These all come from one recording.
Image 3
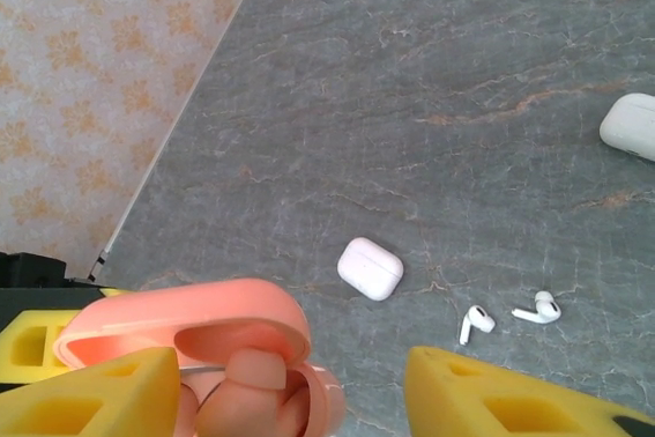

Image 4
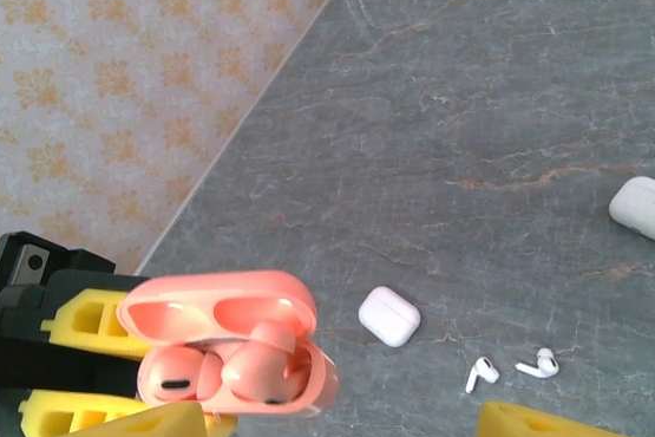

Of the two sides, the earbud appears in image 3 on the right.
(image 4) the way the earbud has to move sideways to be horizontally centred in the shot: left.
